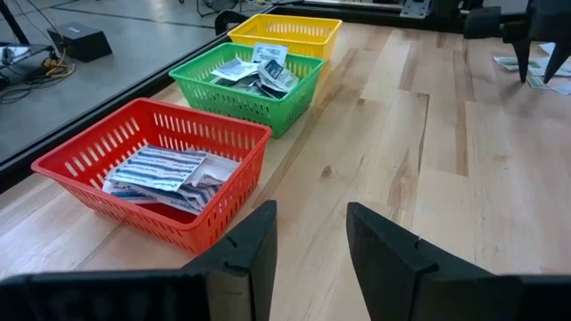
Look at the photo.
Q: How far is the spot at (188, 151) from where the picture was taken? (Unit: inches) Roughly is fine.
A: 11 inches
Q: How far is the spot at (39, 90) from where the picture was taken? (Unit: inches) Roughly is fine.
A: 90 inches
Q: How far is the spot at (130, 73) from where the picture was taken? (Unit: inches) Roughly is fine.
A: 97 inches
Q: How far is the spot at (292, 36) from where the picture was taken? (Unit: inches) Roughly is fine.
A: 20 inches
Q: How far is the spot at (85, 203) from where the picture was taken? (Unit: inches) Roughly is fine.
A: 10 inches
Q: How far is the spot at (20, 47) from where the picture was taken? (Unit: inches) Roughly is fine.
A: 100 inches
